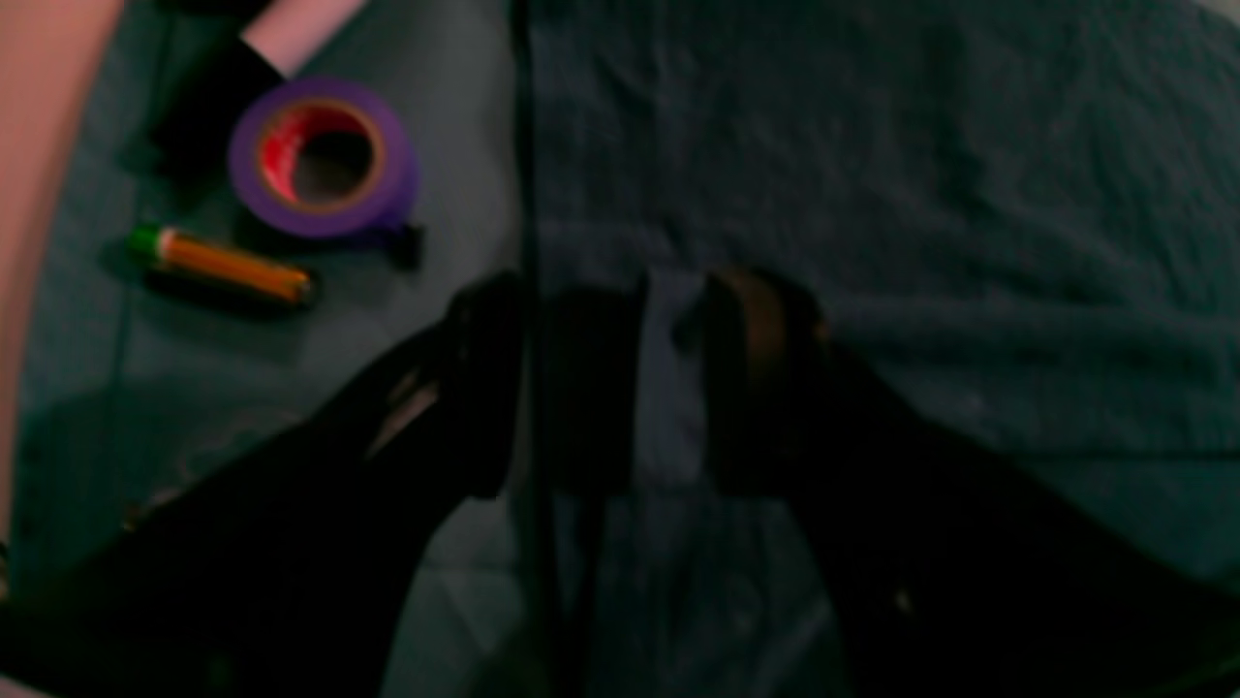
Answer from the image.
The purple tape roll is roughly 6 centimeters across.
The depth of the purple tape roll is 17 centimeters.
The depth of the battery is 16 centimeters.
